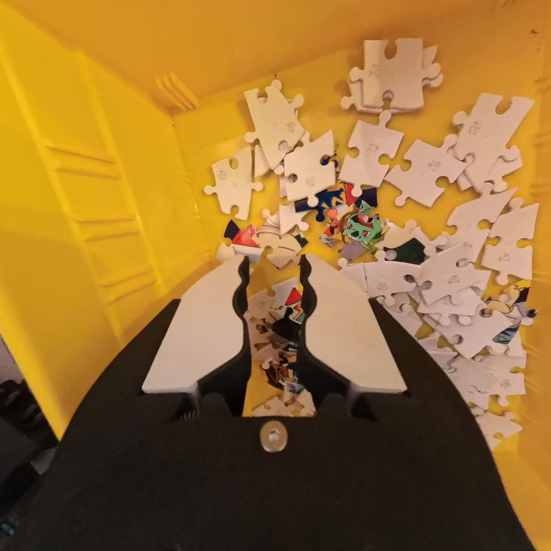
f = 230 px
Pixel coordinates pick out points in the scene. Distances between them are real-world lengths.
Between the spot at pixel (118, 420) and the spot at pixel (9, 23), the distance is 11.6 cm.
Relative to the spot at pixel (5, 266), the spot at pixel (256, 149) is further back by 6.8 cm.
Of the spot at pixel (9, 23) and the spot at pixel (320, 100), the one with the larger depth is the spot at pixel (320, 100).
